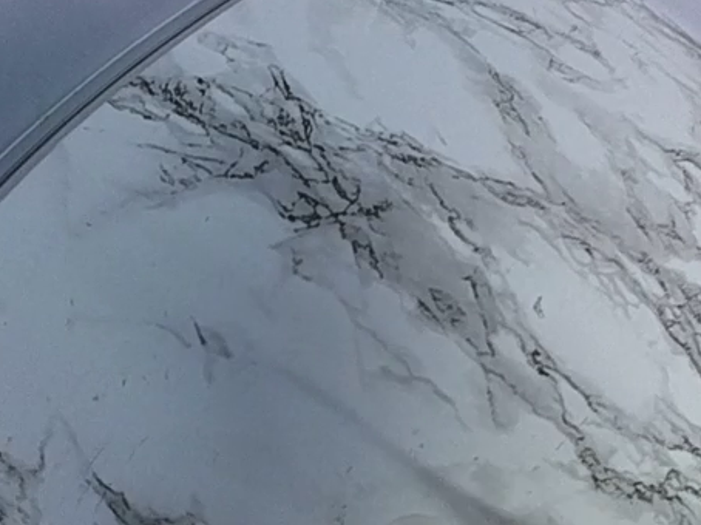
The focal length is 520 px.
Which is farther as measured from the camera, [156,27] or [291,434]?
[156,27]

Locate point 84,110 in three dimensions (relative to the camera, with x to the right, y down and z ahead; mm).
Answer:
(-98, -57, 170)

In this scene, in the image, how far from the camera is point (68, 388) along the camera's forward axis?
0.407 feet

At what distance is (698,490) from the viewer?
0.490 ft

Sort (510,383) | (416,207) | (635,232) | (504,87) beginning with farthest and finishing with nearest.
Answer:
(504,87)
(635,232)
(416,207)
(510,383)

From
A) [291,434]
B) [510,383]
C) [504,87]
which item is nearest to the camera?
[291,434]

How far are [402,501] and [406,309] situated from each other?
0.189ft

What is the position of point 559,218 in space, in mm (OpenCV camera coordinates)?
(82, -18, 195)

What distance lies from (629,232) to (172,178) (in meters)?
0.183

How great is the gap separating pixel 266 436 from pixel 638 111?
0.256 metres

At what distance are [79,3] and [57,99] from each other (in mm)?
39

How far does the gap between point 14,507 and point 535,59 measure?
28.8 cm

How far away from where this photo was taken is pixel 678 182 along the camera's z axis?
0.763ft

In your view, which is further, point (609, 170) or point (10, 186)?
point (609, 170)

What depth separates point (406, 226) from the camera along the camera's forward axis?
0.175m

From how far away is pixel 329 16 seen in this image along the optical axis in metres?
0.225

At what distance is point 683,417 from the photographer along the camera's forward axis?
0.163 meters

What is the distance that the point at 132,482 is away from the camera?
0.383 ft

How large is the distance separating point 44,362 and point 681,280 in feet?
0.797

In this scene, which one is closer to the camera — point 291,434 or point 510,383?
point 291,434

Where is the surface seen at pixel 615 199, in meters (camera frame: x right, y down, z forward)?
(0.117, -0.029, 0.210)

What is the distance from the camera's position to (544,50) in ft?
0.844

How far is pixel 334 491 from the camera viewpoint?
127 millimetres
